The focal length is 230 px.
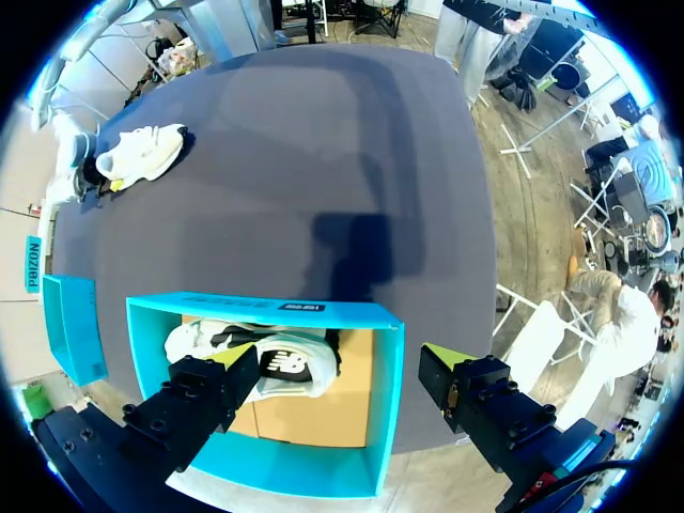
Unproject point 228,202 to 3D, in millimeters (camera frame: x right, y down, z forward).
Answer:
(-202, -107, 362)

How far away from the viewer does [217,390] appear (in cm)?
6.6

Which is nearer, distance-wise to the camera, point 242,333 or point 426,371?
point 426,371

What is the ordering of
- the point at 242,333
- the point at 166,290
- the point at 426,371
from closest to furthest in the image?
the point at 426,371 → the point at 242,333 → the point at 166,290

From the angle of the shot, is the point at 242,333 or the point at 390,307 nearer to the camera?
the point at 242,333

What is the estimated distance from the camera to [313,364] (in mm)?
239

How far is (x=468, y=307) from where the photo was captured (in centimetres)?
35.1

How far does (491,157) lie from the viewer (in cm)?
120.6

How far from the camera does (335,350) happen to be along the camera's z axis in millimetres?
322

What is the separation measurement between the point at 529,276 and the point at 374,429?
1563 mm

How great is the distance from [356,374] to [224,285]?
0.268 metres

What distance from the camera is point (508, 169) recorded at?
1.203 meters

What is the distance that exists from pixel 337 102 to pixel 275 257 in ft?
1.088

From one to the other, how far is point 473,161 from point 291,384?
0.509m

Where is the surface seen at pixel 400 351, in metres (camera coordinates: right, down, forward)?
(0.060, 0.090, 0.210)

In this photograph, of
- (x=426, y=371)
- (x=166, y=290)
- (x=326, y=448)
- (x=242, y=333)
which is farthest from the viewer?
(x=166, y=290)

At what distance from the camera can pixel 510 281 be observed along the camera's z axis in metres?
1.168

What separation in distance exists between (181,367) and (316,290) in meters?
0.288

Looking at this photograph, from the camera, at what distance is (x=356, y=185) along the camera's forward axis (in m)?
0.364

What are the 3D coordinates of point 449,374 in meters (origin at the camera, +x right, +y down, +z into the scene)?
(0.044, 0.046, 0.076)

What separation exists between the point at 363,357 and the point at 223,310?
0.750ft

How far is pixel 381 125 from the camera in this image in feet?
1.219

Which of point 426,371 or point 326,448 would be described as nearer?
point 426,371
